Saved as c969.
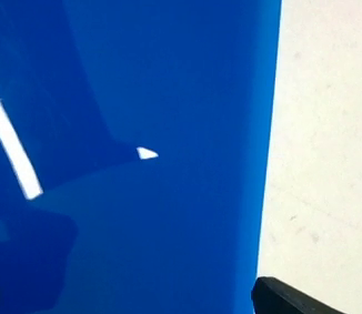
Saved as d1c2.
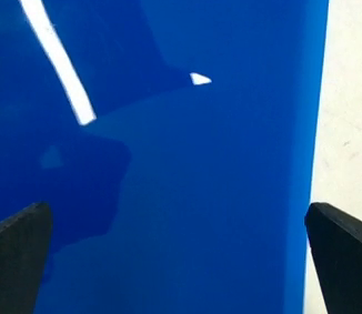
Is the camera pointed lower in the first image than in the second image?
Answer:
no
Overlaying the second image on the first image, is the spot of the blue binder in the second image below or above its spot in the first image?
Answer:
above
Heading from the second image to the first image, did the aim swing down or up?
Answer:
up
